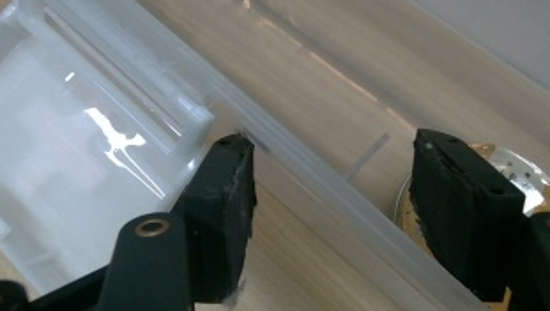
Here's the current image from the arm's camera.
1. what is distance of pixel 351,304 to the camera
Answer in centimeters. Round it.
It's about 16 centimeters away.
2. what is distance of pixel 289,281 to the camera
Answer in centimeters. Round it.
It's about 17 centimeters away.
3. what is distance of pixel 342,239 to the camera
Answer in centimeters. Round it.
It's about 17 centimeters away.
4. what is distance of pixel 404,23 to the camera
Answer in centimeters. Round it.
It's about 20 centimeters away.
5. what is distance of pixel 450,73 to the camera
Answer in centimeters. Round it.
It's about 19 centimeters away.
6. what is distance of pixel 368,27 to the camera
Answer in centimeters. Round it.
It's about 20 centimeters away.
